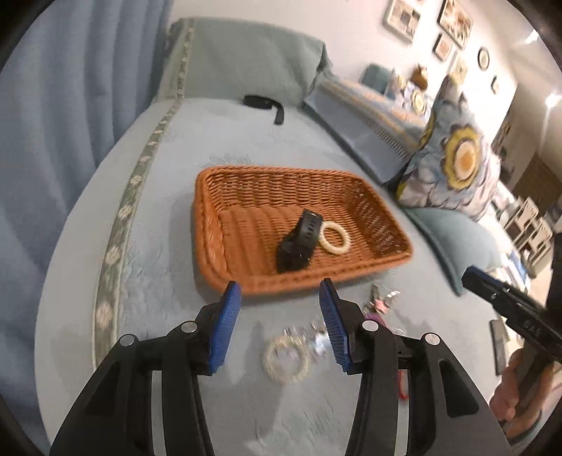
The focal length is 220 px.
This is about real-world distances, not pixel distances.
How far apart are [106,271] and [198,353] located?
24.4cm

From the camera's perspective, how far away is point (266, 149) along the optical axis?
0.51m

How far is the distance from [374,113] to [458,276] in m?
0.58

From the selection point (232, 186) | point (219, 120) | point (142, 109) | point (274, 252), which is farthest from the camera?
point (142, 109)

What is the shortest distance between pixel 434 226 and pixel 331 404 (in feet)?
1.56

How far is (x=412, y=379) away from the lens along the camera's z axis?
0.173 ft

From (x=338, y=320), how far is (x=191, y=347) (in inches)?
2.28

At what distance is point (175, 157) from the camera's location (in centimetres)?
40.4

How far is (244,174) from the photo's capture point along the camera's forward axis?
0.31 metres

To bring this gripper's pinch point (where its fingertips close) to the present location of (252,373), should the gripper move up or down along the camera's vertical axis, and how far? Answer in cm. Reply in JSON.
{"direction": "down", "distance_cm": 10.9}

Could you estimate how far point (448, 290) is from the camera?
35.8 cm

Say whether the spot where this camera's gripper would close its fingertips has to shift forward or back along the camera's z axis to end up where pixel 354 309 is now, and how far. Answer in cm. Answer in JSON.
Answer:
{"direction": "back", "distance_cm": 4.5}

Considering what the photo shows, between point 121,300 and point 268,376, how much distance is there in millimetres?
187

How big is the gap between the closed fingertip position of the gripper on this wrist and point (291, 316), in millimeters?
126

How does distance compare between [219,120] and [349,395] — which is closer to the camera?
[349,395]

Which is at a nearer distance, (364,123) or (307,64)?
(364,123)

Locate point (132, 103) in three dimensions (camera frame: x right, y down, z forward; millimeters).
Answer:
(-540, -469, 542)

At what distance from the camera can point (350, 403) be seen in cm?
17.5

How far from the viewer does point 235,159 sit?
441 millimetres

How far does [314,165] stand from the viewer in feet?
1.70

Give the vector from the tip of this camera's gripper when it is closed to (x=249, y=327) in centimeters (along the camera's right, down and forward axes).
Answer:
(-3.3, 7.0, 8.7)

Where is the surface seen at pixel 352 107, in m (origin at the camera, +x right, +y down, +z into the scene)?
(0.280, -0.487, 0.713)

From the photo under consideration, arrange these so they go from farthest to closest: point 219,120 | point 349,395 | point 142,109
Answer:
point 142,109 > point 219,120 > point 349,395

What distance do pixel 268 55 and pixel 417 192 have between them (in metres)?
0.93

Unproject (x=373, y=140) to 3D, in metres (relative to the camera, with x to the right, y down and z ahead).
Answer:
(0.303, -0.298, 0.611)

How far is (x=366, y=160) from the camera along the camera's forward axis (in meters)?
0.62

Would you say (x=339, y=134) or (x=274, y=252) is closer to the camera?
(x=274, y=252)
